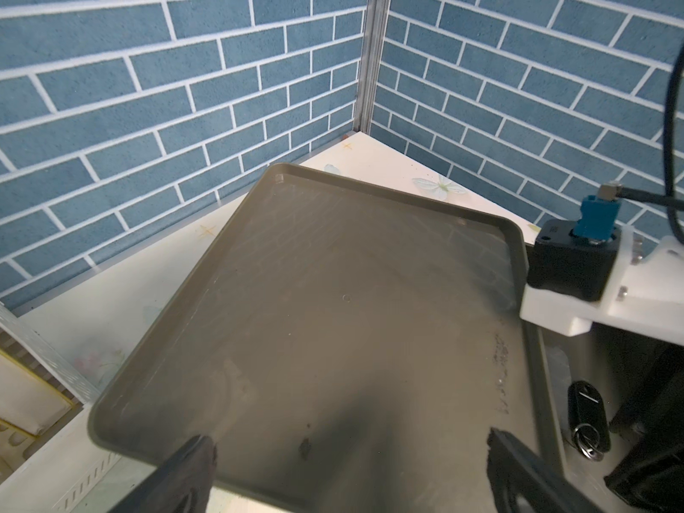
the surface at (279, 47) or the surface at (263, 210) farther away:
The surface at (279, 47)
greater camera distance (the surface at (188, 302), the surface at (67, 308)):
The surface at (67, 308)
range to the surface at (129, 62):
35 centimetres
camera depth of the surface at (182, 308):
15 centimetres
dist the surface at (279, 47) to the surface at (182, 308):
48 centimetres
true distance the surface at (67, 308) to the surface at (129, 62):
29 centimetres
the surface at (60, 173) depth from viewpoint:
36 centimetres
